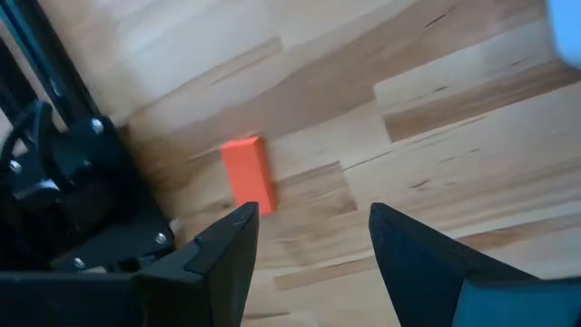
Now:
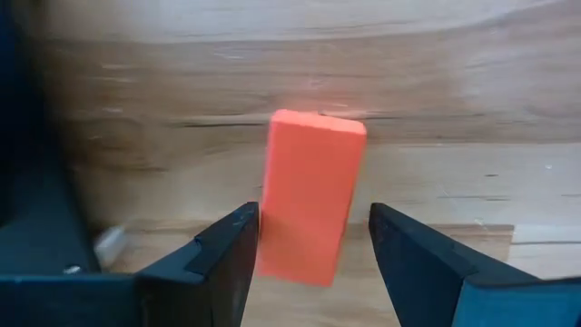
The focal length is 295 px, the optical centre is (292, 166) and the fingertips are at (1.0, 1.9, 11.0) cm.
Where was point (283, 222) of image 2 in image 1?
[242, 195]
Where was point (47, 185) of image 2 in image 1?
[142, 202]
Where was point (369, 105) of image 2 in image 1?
[256, 128]
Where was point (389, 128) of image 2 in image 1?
[269, 134]
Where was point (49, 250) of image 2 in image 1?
[150, 230]
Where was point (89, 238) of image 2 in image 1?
[164, 222]
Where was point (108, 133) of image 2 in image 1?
[160, 174]
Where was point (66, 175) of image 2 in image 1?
[149, 196]
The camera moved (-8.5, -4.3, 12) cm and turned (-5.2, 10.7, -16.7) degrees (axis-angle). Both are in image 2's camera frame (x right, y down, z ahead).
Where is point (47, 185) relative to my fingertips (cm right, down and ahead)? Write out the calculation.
Match in image 1: (142, 202)
Lens distortion: small
Without the rotation = (142, 202) rotated by (5.2, -10.7, 16.7) degrees = (64, 119)
Parallax in y = 119 − 185 = -66 px
Pixels from centre = 119 − 166 = -47 px
Depth = (focal length × move down − pixels from centre × move ahead) ÷ parallax = (295 × (-4.3) − (-47) × 12) ÷ (-66) = (-1268.5 − (-564)) ÷ (-66) = -704.5 ÷ (-66) = 10.7 cm
Right of the camera = (x − centre x) × depth ÷ focal length = (47 − 292) × 10.7 ÷ 295 = -8.9 cm
Down from the camera = (y − centre y) × depth ÷ focal length = (185 − 166) × 10.7 ÷ 295 = 0.7 cm
From the fingertips = (right, down, depth) − fingertips = (-8.9, 0.7, 10.7) − (1.0, 1.9, 11.0) = (-9.9, -1.2, -0.3) cm
Is that point where the fingertips would close? no
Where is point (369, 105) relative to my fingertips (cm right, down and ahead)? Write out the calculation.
Match in image 1: (256, 128)
Lens distortion: small
Without the rotation = (256, 128) rotated by (5.2, -10.7, 16.7) degrees = (215, 81)
Parallax in x = 215 − 369 = -154 px
Pixels from centre = 215 − 292 = -77 px
Depth = (focal length × move right − pixels from centre × move ahead) ÷ parallax = (295 × (-8.5) − (-77) × 12) ÷ (-154) = (-2507.5 − (-924)) ÷ (-154) = -1583.5 ÷ (-154) = 10.3 cm
Right of the camera = (x − centre x) × depth ÷ focal length = (369 − 292) × 10.3 ÷ 295 = 2.7 cm
Down from the camera = (y − centre y) × depth ÷ focal length = (105 − 166) × 10.3 ÷ 295 = -2.1 cm
From the fingertips = (right, down, depth) − fingertips = (2.7, -2.1, 10.3) − (1.0, 1.9, 11.0) = (1.7, -4.0, -0.7) cm
Is that point where the fingertips would close? no
